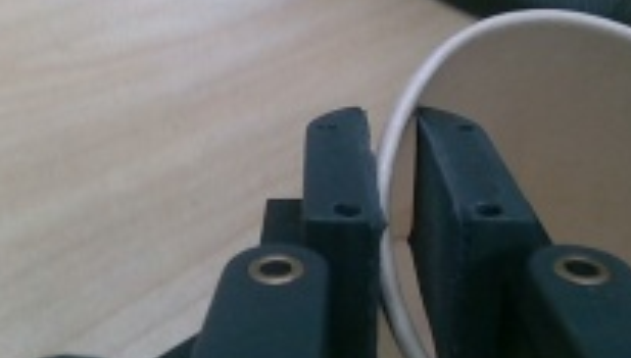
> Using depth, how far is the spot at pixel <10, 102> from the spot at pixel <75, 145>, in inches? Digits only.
1.2
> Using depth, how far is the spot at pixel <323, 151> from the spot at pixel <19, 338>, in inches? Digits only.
5.1
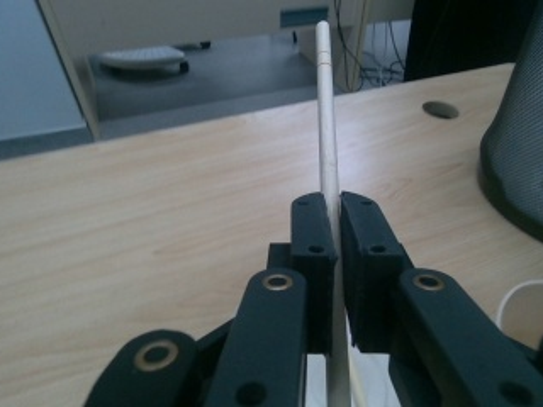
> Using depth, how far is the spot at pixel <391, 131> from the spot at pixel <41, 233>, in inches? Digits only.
14.7
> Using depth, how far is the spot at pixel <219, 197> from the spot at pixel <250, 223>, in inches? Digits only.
1.7
